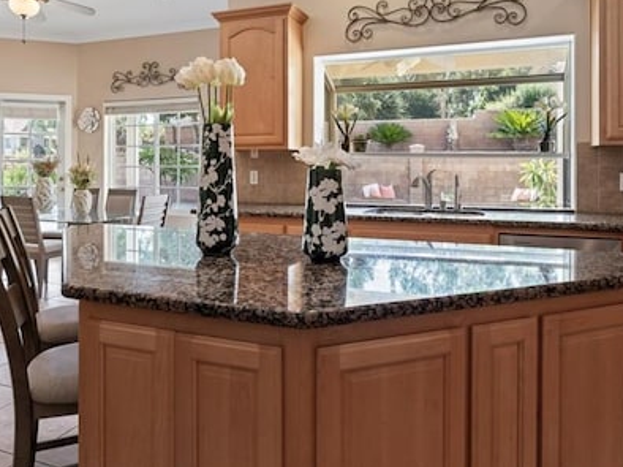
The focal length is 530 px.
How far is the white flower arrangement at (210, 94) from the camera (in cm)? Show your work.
Endpoints: (175, 80), (246, 80)
Real span ≈ 24.3 cm
Span in pixels = 246 - 175 = 71 px
Distance = focal length * real span / span in pixels = 530 * 24.3 / 71 = 181.4 cm
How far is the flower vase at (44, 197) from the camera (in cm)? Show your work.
Endpoints: (44, 177), (44, 213)
Real span ≈ 36.2 cm
Span in pixels = 213 - 177 = 36 px
Distance = focal length * real span / span in pixels = 530 * 36.2 / 36 = 532.9 cm
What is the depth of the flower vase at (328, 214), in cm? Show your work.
Endpoints: (325, 167), (325, 263)
Real span ≈ 31.0 cm
Span in pixels = 263 - 167 = 96 px
Distance = focal length * real span / span in pixels = 530 * 31.0 / 96 = 171.1 cm
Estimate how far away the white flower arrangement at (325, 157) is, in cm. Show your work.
Endpoints: (293, 156), (354, 157)
Real span ≈ 19.1 cm
Span in pixels = sqrt((354 - 293)^2 + (157 - 156)^2) = 61 px
Distance = focal length * real span / span in pixels = 530 * 19.1 / 61 = 166.0 cm
